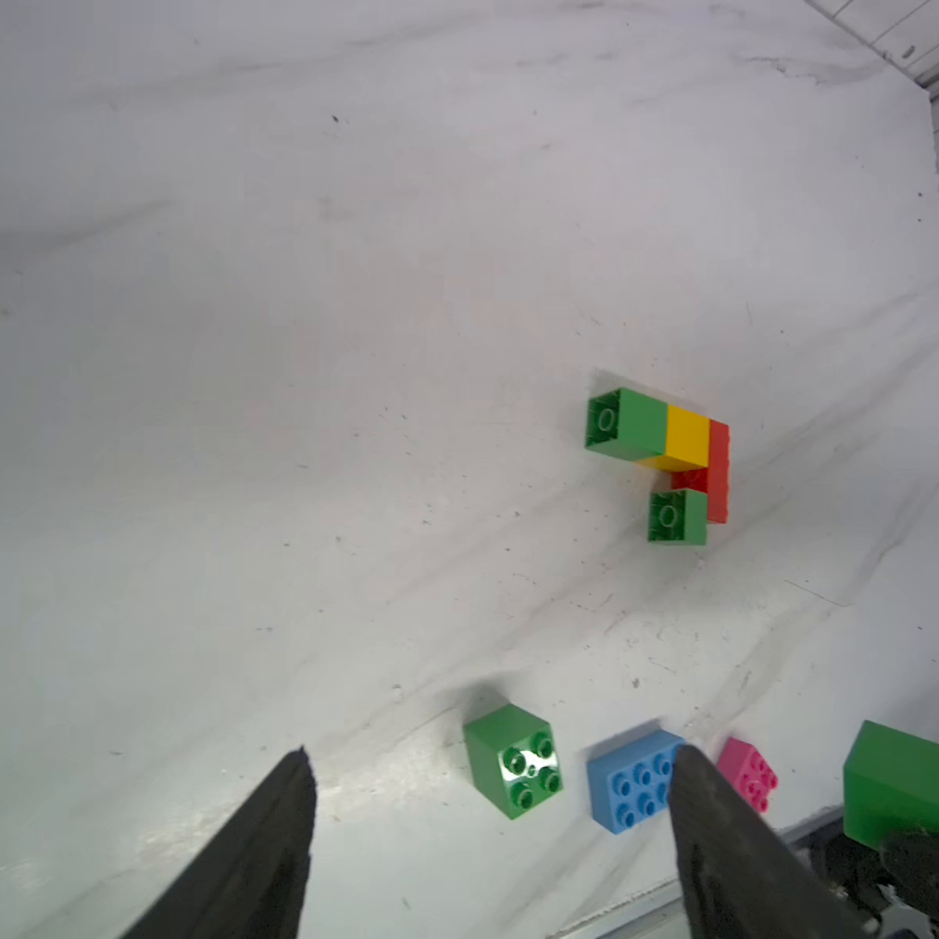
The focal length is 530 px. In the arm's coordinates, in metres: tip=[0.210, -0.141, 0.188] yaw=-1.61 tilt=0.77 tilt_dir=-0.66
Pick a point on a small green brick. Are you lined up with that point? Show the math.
Small green brick: pixel (509, 741)
Going straight down, the gripper lands at: (287, 636)
Error right in the image ≈ 0.098 m
Error up in the image ≈ -0.049 m
Image right, in the arm's axes = (cos(yaw), sin(yaw)) = (cos(-1.61), sin(-1.61)) = (-0.039, -0.999)
Image up, in the arm's axes = (-sin(yaw), cos(yaw)) = (0.999, -0.039)
Move = error right × image right + error up × image up = 0.098 × (-0.039, -0.999) + (-0.049) × (0.999, -0.039) = (-0.053, -0.096) m
Target = tip + move = (0.210, -0.141) + (-0.053, -0.096) = (0.157, -0.237) m
Length of the move = √((-0.053)² + (-0.096)²) = 0.110 m
Lined up (within 0.02 m)? 0.110 ≥ 0.02, so no
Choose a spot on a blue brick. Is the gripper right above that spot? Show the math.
Blue brick: pixel (634, 771)
Going straight down, the gripper lands at: (287, 636)
Error right in the image ≈ 0.193 m
Error up in the image ≈ -0.083 m
Image right, in the arm's axes = (cos(yaw), sin(yaw)) = (cos(-1.61), sin(-1.61)) = (-0.039, -0.999)
Image up, in the arm's axes = (-sin(yaw), cos(yaw)) = (0.999, -0.039)
Move = error right × image right + error up × image up = 0.193 × (-0.039, -0.999) + (-0.083) × (0.999, -0.039) = (-0.090, -0.190) m
Target = tip + move = (0.210, -0.141) + (-0.090, -0.190) = (0.120, -0.331) m
Length of the move = √((-0.090)² + (-0.190)²) = 0.210 m
Lined up (within 0.02 m)? 0.210 ≥ 0.02, so no
